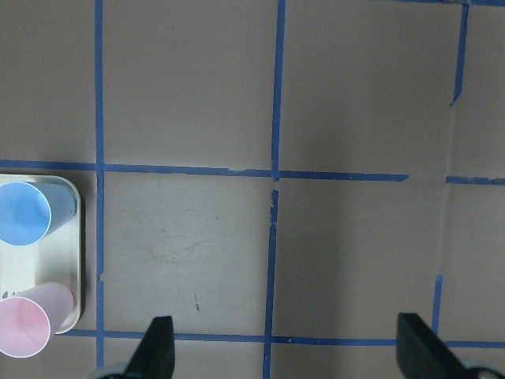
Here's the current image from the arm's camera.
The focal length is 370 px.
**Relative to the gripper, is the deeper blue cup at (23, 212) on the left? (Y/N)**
Y.

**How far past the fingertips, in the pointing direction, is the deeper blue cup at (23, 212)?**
31.5 centimetres.

